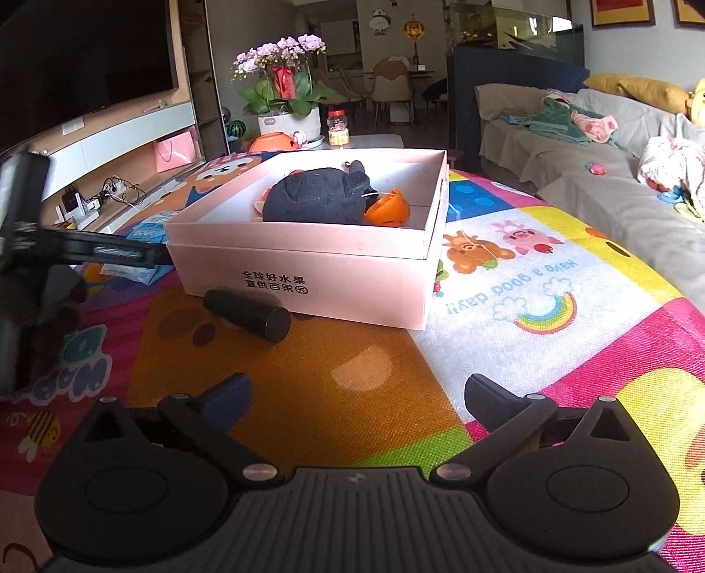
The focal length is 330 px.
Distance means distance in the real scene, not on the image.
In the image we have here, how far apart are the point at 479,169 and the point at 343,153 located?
183.8cm

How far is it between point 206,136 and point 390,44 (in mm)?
3739

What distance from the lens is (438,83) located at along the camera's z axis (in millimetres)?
3212

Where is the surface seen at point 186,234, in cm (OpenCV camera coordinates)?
(-12.2, -4.6, 21.2)

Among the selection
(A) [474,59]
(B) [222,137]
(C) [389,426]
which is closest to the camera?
(C) [389,426]

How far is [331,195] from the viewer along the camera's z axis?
250 millimetres

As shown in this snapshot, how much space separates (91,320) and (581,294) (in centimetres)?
41.6

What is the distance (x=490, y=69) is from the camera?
152.5cm

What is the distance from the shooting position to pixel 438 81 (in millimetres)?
3317

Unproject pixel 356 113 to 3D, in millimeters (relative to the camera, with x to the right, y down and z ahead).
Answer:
(-2, -2457, 3848)

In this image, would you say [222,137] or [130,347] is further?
[222,137]

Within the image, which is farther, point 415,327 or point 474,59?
point 474,59

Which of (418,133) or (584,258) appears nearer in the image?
(584,258)

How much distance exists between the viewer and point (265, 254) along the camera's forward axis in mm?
193

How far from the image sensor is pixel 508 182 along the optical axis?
129.2cm

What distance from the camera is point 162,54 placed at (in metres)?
1.557

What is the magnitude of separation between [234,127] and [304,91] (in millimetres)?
1914

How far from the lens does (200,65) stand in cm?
198.4

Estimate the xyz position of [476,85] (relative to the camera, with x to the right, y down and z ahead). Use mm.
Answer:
(736, -1312, 1611)

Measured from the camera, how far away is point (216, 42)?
2.248 metres

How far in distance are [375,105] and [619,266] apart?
405.8 centimetres

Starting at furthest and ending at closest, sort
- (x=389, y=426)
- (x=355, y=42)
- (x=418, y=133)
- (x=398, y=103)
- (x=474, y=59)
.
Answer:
(x=355, y=42) → (x=398, y=103) → (x=418, y=133) → (x=474, y=59) → (x=389, y=426)

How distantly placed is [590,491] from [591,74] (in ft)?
8.098
